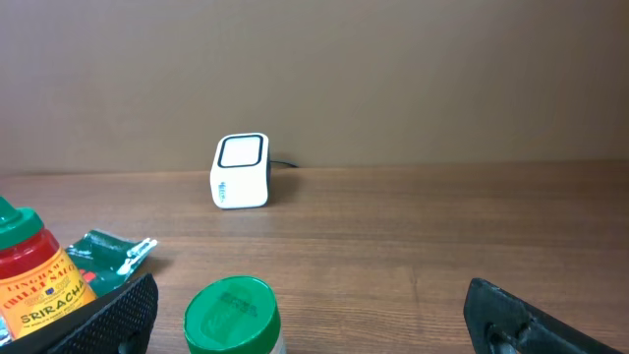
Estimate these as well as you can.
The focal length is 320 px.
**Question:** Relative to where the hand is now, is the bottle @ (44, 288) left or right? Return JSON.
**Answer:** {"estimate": "left"}

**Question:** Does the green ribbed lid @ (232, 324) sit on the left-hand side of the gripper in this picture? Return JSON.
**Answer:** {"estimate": true}

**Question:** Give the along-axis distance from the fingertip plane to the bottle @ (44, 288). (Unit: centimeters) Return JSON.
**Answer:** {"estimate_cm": 9.9}

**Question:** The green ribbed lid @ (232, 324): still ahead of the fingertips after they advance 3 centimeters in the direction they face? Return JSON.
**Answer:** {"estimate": true}

